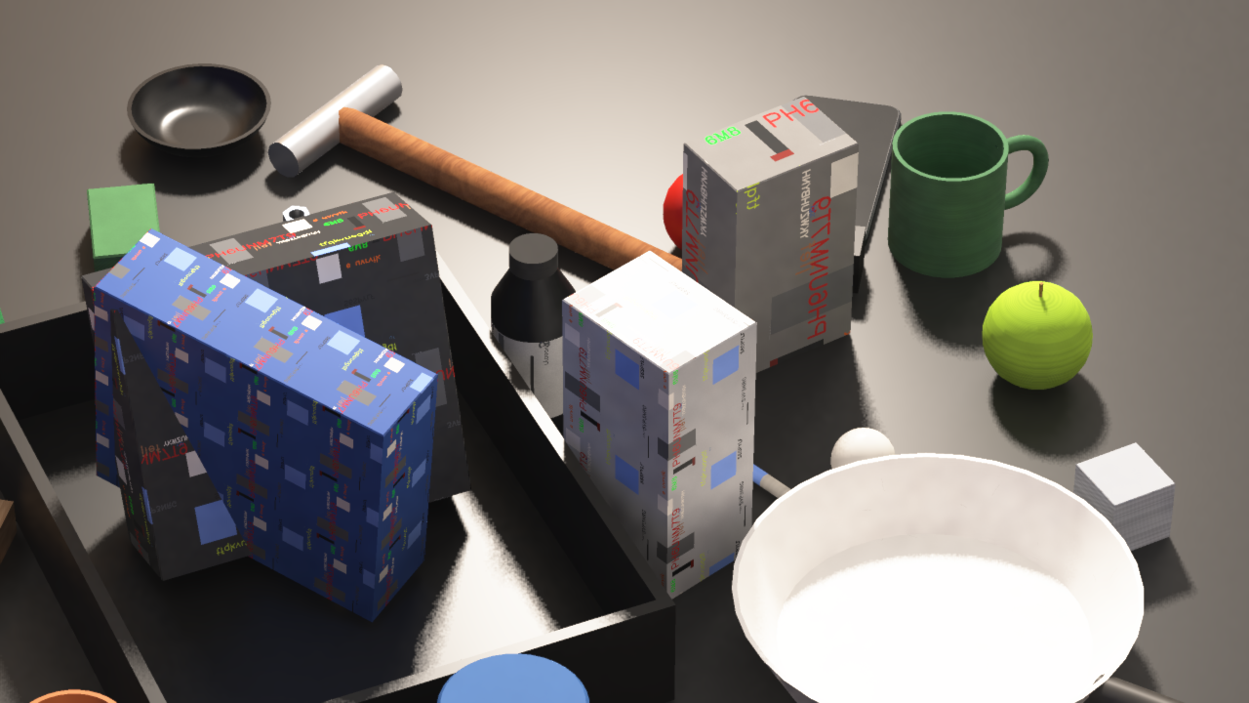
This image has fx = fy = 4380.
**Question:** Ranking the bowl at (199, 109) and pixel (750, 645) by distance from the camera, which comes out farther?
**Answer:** The bowl at (199, 109)

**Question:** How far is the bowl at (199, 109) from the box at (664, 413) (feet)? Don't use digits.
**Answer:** Two feet

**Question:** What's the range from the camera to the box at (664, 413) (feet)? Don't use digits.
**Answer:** Eight feet

